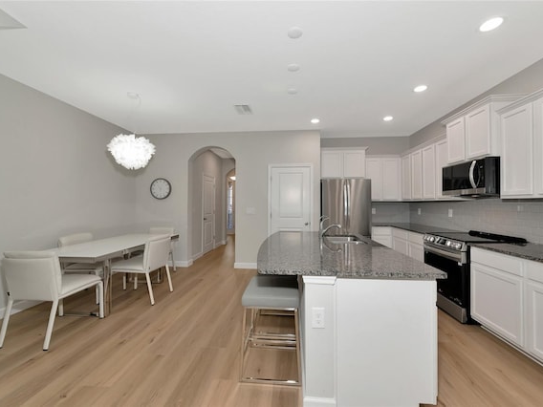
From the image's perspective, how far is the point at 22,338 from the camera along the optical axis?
2369 mm

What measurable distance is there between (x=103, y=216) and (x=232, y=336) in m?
3.35

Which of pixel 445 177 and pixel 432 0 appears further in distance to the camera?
pixel 445 177

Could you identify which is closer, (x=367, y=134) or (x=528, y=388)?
(x=528, y=388)

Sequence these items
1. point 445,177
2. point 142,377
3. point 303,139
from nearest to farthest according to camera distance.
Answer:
1. point 142,377
2. point 445,177
3. point 303,139

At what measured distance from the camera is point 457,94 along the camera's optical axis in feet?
10.6

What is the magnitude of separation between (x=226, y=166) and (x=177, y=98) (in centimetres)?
481

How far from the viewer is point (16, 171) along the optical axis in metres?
2.91

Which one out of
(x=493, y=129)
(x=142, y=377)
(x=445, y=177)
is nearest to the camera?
(x=142, y=377)

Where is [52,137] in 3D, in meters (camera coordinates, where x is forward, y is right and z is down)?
(3.36, -3.04, -0.92)

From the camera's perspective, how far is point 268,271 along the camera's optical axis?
149cm

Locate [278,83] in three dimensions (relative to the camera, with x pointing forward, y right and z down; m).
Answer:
(2.92, 0.09, -1.45)

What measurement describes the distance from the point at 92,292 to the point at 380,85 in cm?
497

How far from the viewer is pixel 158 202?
510 cm

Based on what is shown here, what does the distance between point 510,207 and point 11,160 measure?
231 inches

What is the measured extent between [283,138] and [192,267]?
10.6ft

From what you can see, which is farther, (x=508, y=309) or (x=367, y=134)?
(x=367, y=134)

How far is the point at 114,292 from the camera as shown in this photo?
3625 millimetres

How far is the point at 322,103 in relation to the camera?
11.5 ft

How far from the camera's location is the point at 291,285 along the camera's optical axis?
207 cm

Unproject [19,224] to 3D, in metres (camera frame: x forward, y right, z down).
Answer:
(2.94, -3.05, 0.26)

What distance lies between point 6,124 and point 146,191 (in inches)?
95.4

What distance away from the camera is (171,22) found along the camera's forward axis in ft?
6.39
